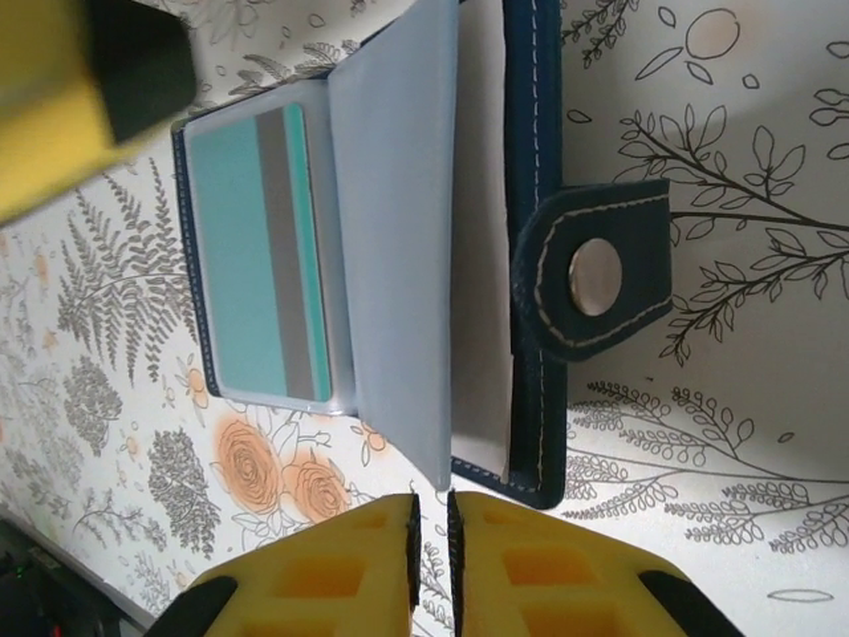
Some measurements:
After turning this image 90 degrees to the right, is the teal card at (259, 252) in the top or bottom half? Top.
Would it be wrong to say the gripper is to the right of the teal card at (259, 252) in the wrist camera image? No.
